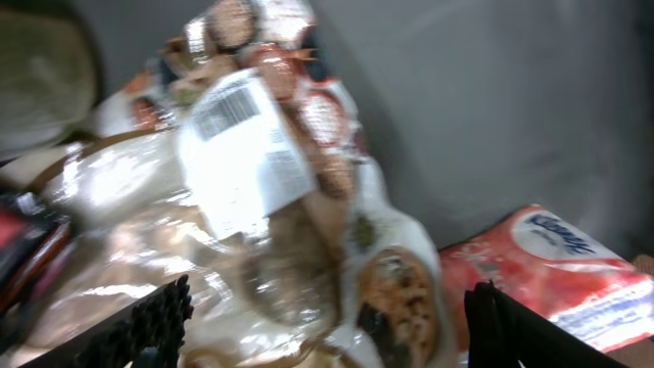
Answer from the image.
The distance from the camera to the red tissue pack located at [552, 276] is 5 inches.
From the lens, the spot at [624, 157] is about 5 inches away.
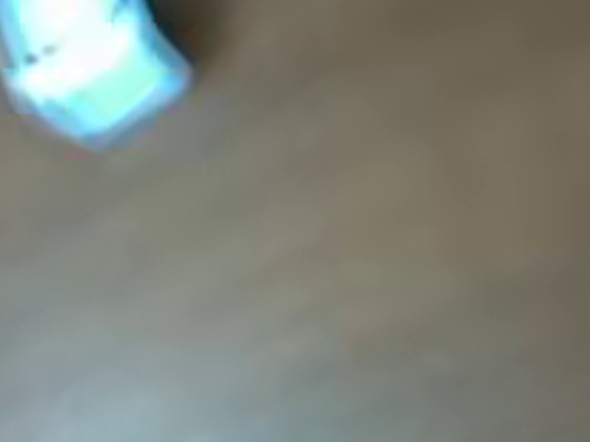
The distance from the camera to the spot at [1, 315] is 24 inches.
From the lens, the white scanner located at [78, 27] is about 23 inches away.
